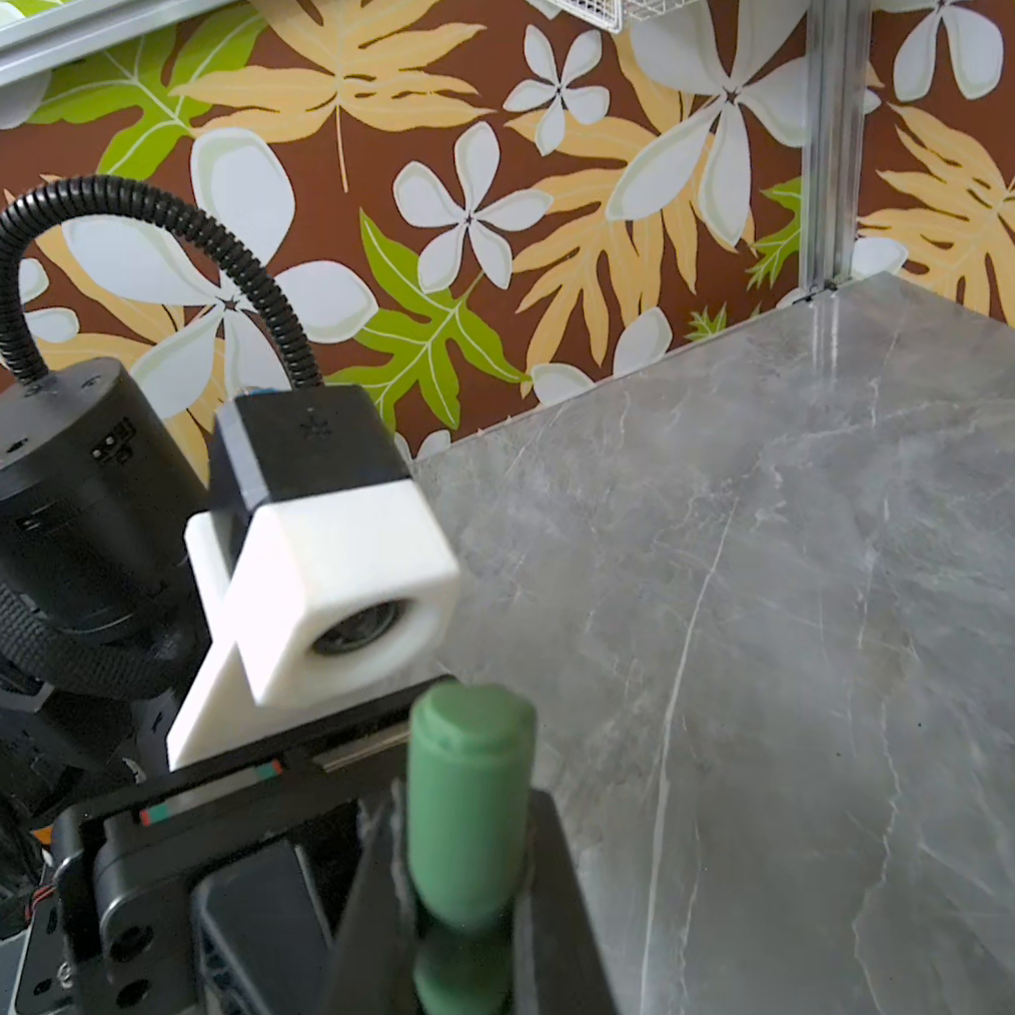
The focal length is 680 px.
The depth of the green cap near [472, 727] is 7 centimetres.
